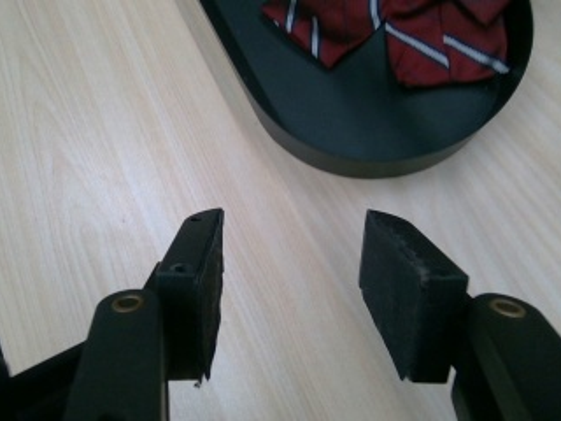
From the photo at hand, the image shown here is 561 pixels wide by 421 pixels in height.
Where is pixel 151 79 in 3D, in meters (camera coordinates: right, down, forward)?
(-0.084, -0.085, 0.244)

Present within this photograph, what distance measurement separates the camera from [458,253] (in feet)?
0.681

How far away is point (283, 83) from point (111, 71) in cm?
11.7

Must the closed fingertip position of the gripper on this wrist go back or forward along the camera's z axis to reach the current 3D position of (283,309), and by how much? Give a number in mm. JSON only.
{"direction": "forward", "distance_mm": 93}

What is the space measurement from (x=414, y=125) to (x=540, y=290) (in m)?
0.107

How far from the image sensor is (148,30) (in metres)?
0.253

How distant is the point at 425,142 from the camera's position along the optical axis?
0.718ft

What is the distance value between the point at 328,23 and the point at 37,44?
0.663ft

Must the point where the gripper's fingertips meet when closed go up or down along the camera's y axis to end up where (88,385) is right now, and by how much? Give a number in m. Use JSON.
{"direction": "down", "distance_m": 0.017}

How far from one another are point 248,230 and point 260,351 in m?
0.066

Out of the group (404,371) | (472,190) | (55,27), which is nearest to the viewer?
(404,371)

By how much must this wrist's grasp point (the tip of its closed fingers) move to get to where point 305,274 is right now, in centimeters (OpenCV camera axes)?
(1.2, 2.8, 9.6)

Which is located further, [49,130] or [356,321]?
[49,130]

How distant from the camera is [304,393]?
0.195m

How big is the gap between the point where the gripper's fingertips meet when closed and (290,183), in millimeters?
111

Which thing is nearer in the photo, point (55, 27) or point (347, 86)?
point (347, 86)

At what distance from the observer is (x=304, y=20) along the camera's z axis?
0.236 m

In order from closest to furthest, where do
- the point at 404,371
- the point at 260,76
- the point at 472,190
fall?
the point at 404,371 < the point at 472,190 < the point at 260,76

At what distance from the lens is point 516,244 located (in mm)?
207

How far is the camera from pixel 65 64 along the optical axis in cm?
25.2

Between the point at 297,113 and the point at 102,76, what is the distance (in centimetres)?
13.4

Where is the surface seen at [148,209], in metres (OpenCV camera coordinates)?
(-0.079, 0.000, 0.223)

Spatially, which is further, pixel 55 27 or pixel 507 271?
pixel 55 27

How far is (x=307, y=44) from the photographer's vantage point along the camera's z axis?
0.766 feet

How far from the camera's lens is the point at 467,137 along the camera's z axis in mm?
191

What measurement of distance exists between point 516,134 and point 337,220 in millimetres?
111

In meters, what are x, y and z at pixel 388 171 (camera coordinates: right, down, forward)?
(0.056, -0.021, 0.205)
